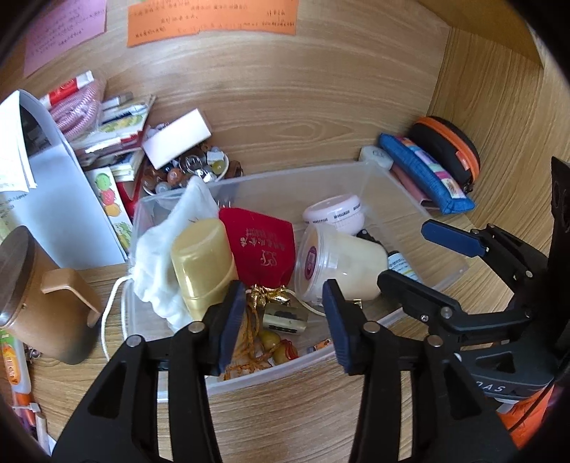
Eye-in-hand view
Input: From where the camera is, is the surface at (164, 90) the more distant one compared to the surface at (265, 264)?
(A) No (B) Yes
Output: B
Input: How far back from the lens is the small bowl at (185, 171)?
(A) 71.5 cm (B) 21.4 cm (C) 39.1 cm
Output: B
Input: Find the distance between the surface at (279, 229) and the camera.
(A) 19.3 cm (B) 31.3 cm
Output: A
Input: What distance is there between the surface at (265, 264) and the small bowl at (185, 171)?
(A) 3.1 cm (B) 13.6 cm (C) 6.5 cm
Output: B
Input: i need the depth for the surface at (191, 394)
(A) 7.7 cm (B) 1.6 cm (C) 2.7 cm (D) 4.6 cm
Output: D
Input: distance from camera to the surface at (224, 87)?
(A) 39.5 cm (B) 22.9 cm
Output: B
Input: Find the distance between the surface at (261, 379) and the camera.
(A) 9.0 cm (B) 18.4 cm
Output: A
